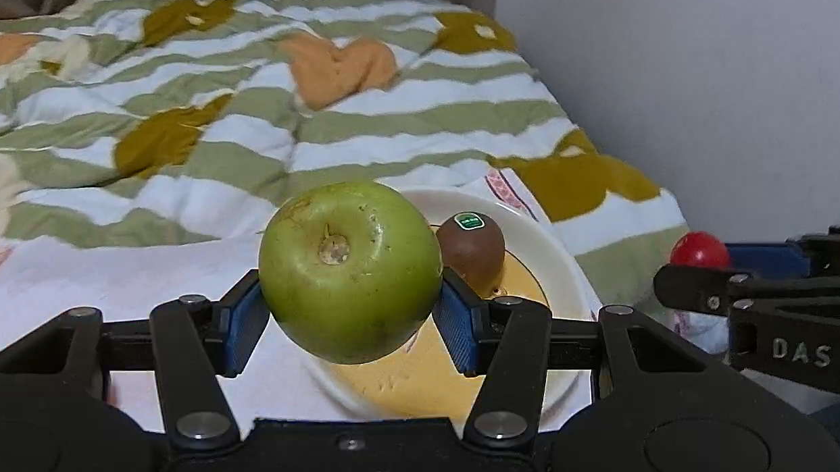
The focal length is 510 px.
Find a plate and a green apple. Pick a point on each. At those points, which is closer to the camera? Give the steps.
Plate: pixel (413, 381), depth ≈ 29.2 cm
Green apple: pixel (350, 260), depth ≈ 12.2 cm
Compare the depths: 12.2 < 29.2
Closer: green apple
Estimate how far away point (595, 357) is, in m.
0.09
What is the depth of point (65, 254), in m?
0.38
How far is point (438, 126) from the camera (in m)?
0.82
